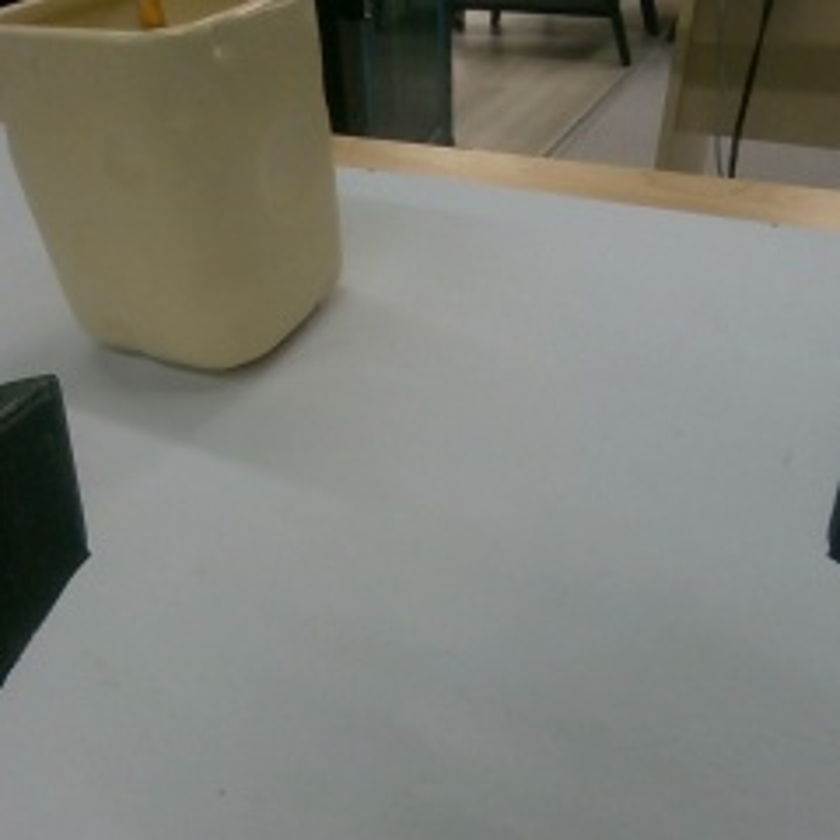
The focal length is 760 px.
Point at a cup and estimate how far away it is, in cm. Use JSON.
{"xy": [169, 124], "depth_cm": 20.6}
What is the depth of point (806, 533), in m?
0.195
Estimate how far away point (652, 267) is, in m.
0.310
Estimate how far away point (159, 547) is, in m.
0.205
